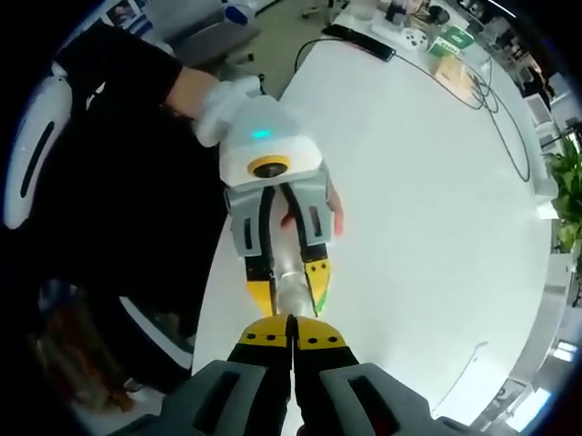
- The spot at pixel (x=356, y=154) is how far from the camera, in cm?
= 25
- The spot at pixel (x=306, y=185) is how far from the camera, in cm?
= 16
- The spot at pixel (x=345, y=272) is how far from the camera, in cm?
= 23
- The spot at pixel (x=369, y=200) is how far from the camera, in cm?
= 24
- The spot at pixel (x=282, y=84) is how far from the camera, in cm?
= 28
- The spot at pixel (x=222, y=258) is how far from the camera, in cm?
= 23
